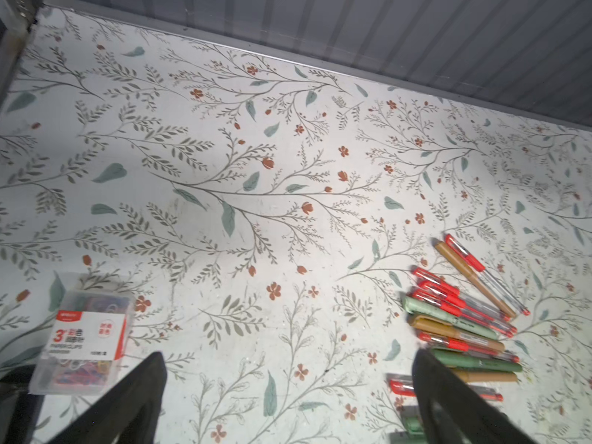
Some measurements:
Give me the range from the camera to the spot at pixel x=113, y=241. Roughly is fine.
Depth: 24 centimeters.
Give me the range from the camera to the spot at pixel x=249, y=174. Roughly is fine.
Depth: 31 centimeters.
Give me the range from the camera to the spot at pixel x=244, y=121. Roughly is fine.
Depth: 33 centimeters.
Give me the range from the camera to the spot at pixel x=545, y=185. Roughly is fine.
Depth: 48 centimeters.
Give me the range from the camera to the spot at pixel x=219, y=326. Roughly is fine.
Depth: 24 centimeters.
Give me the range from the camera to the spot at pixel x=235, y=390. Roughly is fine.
Depth: 23 centimeters.
